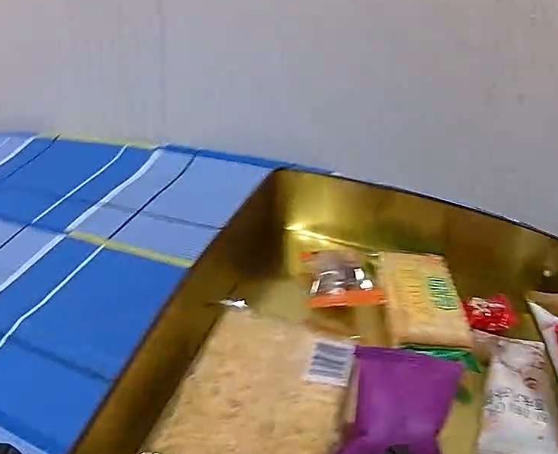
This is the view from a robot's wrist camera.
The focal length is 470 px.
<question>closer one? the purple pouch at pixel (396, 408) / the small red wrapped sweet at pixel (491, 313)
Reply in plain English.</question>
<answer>In the comparison between the purple pouch at pixel (396, 408) and the small red wrapped sweet at pixel (491, 313), the closer to the camera is the purple pouch.</answer>
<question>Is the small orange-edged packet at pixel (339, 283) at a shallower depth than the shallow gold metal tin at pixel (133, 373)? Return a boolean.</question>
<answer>False</answer>
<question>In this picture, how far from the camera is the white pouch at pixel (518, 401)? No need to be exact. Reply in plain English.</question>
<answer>The distance from the camera to the white pouch at pixel (518, 401) is 0.20 m.</answer>
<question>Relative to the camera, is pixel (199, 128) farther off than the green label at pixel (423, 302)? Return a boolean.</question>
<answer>True</answer>
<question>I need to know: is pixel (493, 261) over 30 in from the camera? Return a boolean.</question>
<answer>False</answer>
